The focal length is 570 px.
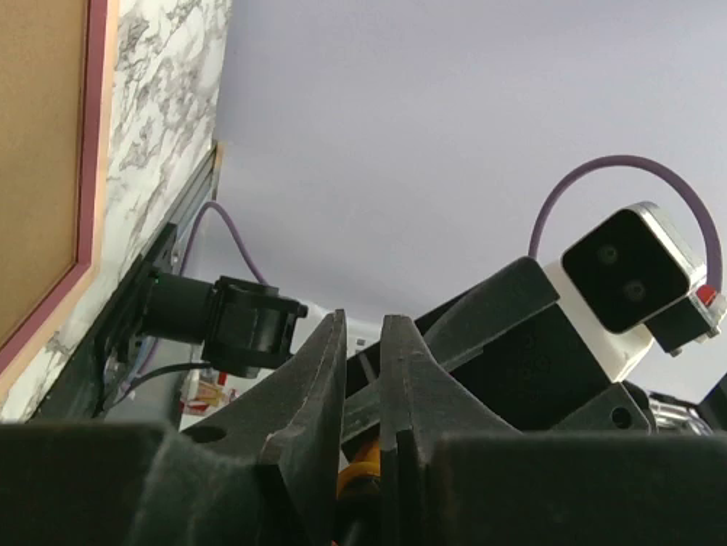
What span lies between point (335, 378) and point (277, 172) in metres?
0.713

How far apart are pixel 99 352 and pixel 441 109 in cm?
50.7

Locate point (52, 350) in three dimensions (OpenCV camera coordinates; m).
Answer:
(-0.196, 0.049, 0.370)

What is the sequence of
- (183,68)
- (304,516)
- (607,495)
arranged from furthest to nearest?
(183,68) → (304,516) → (607,495)

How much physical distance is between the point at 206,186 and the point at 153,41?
1.190ft

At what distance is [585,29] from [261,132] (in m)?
0.436

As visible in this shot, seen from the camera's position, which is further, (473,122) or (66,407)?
(473,122)

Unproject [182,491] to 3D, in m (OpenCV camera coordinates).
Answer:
(-0.013, 0.015, 0.041)

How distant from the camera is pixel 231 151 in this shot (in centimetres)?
78.5

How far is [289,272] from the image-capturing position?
2.957 ft

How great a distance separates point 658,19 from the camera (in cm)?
66.8

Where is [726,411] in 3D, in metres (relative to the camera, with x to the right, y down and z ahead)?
(1.744, 0.667, 2.636)

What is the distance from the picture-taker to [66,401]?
1.374ft

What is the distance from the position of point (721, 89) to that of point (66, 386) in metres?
0.814

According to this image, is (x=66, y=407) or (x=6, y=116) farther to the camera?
(x=66, y=407)

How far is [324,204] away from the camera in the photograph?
32.70 inches

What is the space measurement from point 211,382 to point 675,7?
95.2 centimetres

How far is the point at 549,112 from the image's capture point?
29.15 inches

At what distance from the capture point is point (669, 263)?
212mm

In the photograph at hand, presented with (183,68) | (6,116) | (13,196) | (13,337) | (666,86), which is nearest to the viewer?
(6,116)

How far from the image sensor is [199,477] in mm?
42

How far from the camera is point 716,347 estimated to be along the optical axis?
0.972 m

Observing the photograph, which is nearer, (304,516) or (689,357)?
(304,516)
